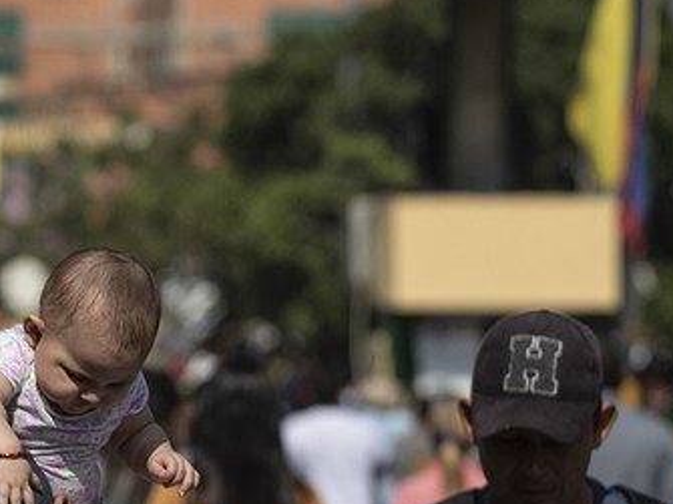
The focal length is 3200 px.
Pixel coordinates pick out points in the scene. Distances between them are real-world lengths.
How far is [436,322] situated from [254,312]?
39307 millimetres

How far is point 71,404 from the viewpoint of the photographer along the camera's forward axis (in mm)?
4183

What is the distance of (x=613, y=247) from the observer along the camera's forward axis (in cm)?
2485

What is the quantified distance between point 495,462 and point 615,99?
20.0 meters

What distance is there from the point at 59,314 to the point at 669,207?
76.3 m

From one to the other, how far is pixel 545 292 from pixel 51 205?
38.9 m

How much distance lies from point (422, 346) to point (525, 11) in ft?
171

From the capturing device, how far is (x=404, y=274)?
24490 mm

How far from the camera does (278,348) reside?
36.4 m

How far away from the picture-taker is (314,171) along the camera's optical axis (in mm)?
72682

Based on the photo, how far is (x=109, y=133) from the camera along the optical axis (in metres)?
69.0

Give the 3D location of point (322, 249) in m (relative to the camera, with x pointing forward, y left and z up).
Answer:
(62.20, 0.27, 0.04)

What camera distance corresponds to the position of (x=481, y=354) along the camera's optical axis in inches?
212

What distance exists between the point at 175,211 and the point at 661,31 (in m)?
20.2

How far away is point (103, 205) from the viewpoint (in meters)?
62.3

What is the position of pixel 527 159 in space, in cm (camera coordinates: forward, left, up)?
(2813, -165, 80)

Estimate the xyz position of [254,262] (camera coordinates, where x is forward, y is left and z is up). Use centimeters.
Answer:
(6184, 159, -19)

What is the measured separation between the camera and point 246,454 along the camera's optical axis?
8426mm
